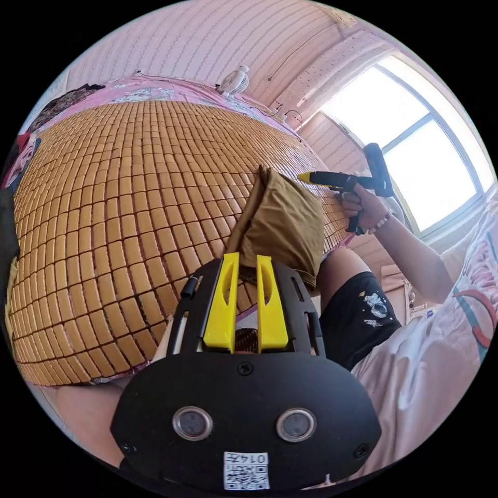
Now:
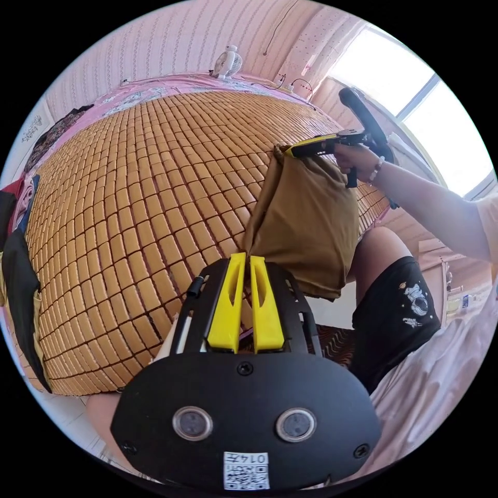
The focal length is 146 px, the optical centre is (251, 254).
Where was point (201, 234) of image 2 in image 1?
[195, 231]
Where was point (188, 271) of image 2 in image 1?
[181, 261]
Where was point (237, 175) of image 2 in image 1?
[229, 189]
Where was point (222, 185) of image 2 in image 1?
[216, 195]
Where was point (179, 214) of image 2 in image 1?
[177, 211]
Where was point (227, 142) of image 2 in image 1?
[223, 159]
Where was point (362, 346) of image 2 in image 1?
[329, 346]
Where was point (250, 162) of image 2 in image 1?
[240, 180]
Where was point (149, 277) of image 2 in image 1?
[143, 262]
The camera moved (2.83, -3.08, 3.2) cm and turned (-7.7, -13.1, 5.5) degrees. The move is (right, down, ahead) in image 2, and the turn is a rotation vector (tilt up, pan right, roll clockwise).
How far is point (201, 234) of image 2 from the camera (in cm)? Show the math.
In image 1: (195, 231)
Lens distortion: small
Without the rotation = (195, 231) rotated by (7.7, 13.1, -5.5) degrees = (227, 216)
Parallax in x = 227 - 201 = 26 px
Pixels from centre = 227 - 251 = -24 px
Depth = (focal length * move right - pixels from centre * move ahead) / parallax = (146 * 2.83 - (-24) * 3.2) / 26 = (413.18 - (-76.8)) / 26 = 489.98 / 26 = 18.8 cm
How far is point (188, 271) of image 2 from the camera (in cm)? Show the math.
In image 1: (181, 261)
Lens distortion: small
Without the rotation = (181, 261) rotated by (7.7, 13.1, -5.5) degrees = (219, 246)
Parallax in x = 219 - 188 = 31 px
Pixels from centre = 219 - 251 = -32 px
Depth = (focal length * move right - pixels from centre * move ahead) / parallax = (146 * 2.83 - (-32) * 3.2) / 31 = (413.18 - (-102.4)) / 31 = 515.58 / 31 = 16.6 cm
